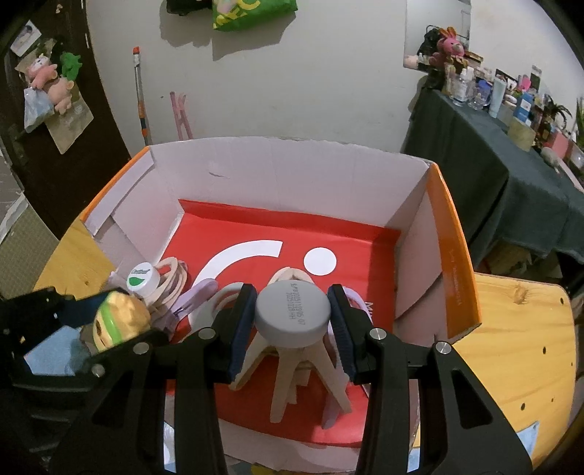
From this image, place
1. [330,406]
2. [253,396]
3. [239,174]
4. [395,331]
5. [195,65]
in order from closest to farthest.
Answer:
[330,406], [253,396], [395,331], [239,174], [195,65]

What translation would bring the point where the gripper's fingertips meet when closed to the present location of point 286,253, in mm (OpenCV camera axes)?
(-4, -15, 102)

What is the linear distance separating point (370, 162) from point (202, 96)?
111.5 centimetres

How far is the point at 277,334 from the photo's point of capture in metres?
0.096

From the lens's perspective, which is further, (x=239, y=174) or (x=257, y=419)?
(x=239, y=174)

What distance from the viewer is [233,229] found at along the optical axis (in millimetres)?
252

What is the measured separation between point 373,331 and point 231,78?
1119 mm

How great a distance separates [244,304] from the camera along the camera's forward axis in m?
0.097

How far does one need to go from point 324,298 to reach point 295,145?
0.401ft

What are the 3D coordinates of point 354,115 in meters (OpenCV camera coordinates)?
(0.291, -0.526, 0.882)

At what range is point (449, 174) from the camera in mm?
516

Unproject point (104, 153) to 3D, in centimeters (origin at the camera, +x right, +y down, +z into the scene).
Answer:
(-126.6, -54.2, 108.2)

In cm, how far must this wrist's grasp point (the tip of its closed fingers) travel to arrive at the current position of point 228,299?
7.8

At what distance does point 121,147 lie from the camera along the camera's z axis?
1220 millimetres

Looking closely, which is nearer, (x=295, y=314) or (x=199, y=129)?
(x=295, y=314)

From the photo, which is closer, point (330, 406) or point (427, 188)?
point (330, 406)

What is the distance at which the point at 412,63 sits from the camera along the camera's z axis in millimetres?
626

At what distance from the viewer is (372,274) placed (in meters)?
0.207

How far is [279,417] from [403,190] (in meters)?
0.192

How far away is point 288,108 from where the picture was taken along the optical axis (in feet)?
3.039

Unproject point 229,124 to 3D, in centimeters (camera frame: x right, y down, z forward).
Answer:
(-31.0, -55.7, 104.0)

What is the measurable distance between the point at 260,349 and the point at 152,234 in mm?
177

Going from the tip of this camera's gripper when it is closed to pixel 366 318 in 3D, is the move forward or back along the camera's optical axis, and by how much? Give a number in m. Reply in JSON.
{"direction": "back", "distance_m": 0.042}

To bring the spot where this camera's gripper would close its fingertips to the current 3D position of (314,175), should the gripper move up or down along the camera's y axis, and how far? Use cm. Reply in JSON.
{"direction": "up", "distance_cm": 8.6}

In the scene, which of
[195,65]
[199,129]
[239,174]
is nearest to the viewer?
[239,174]

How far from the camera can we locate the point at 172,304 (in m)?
0.170

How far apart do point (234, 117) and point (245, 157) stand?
988 millimetres
